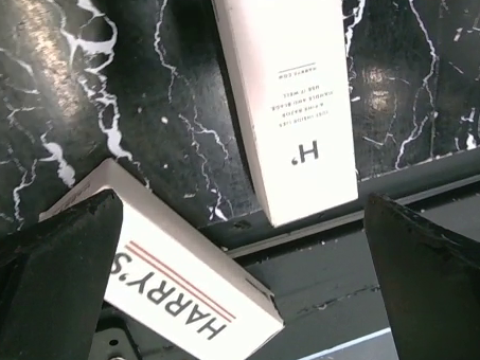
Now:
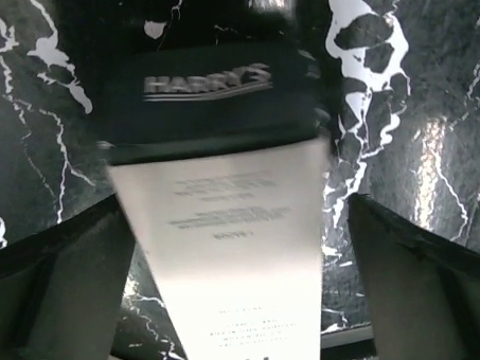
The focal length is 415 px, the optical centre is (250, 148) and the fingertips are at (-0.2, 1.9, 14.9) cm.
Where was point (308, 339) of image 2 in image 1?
[342, 116]
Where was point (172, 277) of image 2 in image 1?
[248, 34]
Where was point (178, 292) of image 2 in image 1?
[252, 51]
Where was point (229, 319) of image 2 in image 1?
[285, 86]
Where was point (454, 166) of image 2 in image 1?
[421, 1]
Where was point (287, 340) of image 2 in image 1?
[328, 115]
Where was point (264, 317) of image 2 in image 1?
[309, 82]
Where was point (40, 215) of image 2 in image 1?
[146, 26]
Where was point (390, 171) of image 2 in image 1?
[381, 2]
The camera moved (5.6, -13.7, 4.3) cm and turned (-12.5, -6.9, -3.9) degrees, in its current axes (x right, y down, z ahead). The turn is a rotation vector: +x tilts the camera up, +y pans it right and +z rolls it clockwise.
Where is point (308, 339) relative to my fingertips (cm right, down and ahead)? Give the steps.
Match in image 1: (342, 116)
Lens distortion: small
Corrected for the turn = (342, 116) rotated by (12.5, 6.9, 3.9) degrees = (407, 28)
Parallax in y = 28 - 339 = -311 px
Pixels from centre = 28 - 148 = -120 px
Depth = (focal length * move down - pixels from centre * move ahead) / parallax = (415 * (-13.7) - (-120) * 4.3) / (-311) = (-5685.5 - (-516)) / (-311) = -5169.5 / (-311) = 16.6 cm
Right of the camera = (x - centre x) * depth / focal length = (308 - 250) * 16.6 / 415 = 2.3 cm
Down from the camera = (y - centre y) * depth / focal length = (339 - 148) * 16.6 / 415 = 7.6 cm
From the fingertips = (right, down, depth) - fingertips = (2.3, 7.6, 16.6) - (-0.2, 1.9, 14.9) = (2.5, 5.7, 1.7) cm
Would closing now pinch that exact spot? no
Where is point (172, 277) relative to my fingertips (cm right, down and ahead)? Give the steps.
Match in image 1: (248, 34)
Lens distortion: small
Corrected for the turn = (248, 34) rotated by (12.5, 6.9, 3.9) degrees = (312, -71)
Parallax in y = -71 - 277 = -348 px
Pixels from centre = -71 - 148 = -219 px
Depth = (focal length * move down - pixels from centre * move ahead) / parallax = (415 * (-13.7) - (-219) * 4.3) / (-348) = (-5685.5 - (-941.7)) / (-348) = -4743.8 / (-348) = 13.6 cm
Right of the camera = (x - centre x) * depth / focal length = (172 - 250) * 13.6 / 415 = -2.6 cm
Down from the camera = (y - centre y) * depth / focal length = (277 - 148) * 13.6 / 415 = 4.2 cm
From the fingertips = (right, down, depth) - fingertips = (-2.6, 4.2, 13.6) - (-0.2, 1.9, 14.9) = (-2.4, 2.3, -1.3) cm
Would closing now pinch that exact spot? maybe
